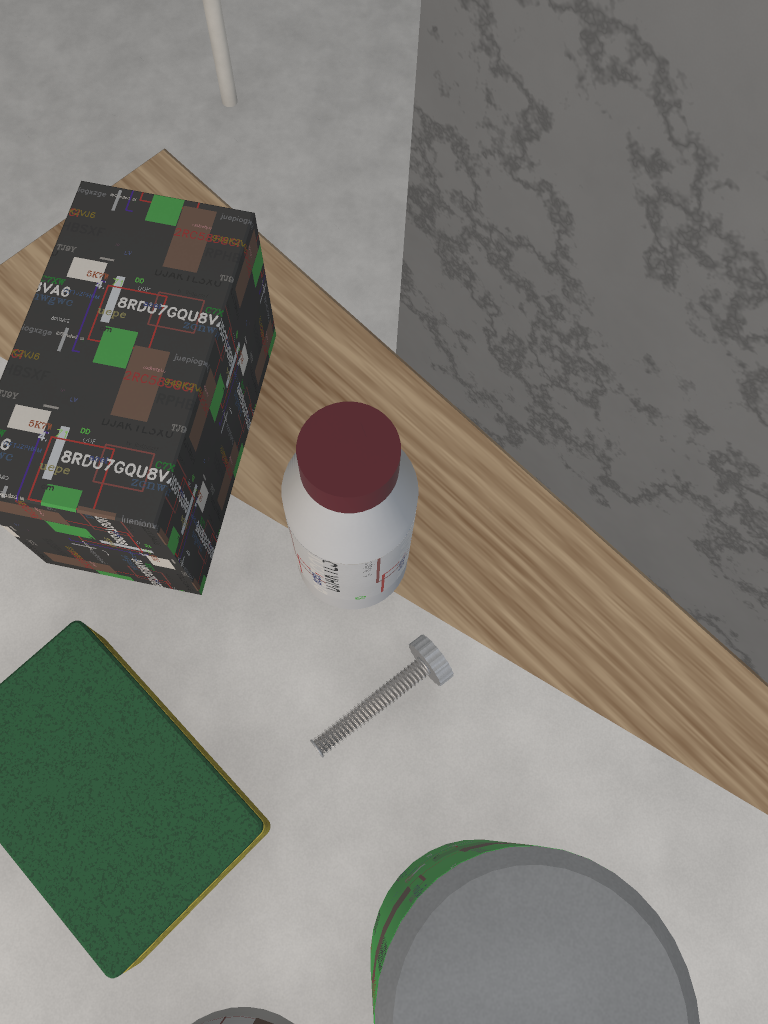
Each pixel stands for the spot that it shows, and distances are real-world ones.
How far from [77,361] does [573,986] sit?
226 mm

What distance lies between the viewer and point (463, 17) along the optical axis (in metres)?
0.48

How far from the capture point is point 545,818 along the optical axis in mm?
310

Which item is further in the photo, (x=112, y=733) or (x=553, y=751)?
(x=553, y=751)

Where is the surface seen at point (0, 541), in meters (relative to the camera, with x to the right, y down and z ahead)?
(-0.152, 0.012, 0.340)

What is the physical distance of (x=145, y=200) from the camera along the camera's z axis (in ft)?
0.98

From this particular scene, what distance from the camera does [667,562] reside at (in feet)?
2.44

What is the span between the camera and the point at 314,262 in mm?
1434

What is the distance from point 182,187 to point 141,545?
0.668ft

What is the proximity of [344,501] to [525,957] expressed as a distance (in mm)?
122

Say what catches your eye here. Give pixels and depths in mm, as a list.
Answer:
- sponge [112, 800]: 280 mm
- bottle [350, 505]: 246 mm

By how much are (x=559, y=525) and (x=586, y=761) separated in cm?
9.2

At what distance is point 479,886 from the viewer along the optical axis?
0.20 meters

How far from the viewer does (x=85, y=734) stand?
28.7 centimetres

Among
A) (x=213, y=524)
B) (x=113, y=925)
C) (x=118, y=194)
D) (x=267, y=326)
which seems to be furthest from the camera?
(x=267, y=326)

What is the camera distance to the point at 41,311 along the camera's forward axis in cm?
28.3

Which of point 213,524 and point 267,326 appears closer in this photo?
point 213,524

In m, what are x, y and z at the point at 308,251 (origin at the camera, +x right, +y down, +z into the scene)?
(-0.127, -0.437, 1.441)
